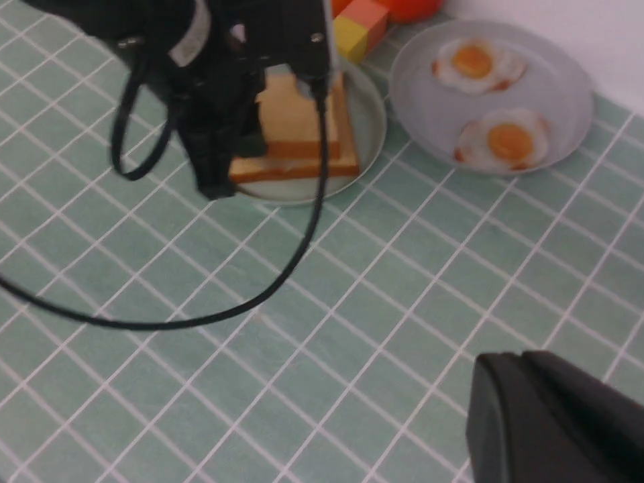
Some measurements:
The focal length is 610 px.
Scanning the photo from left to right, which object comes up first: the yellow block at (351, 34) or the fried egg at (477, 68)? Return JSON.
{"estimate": "the yellow block"}
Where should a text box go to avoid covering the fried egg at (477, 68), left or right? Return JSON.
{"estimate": "left"}
